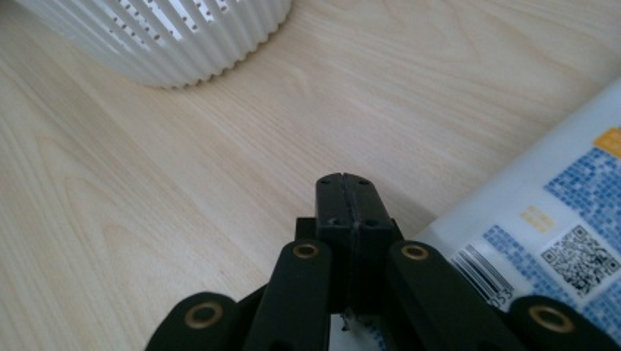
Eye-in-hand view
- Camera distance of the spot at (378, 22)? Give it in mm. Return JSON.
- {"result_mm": 158}
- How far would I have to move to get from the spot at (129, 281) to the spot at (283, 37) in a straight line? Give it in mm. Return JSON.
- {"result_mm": 139}
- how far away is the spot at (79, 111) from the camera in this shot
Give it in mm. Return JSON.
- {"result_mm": 184}
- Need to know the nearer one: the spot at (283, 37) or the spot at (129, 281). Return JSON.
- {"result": "spot at (129, 281)"}
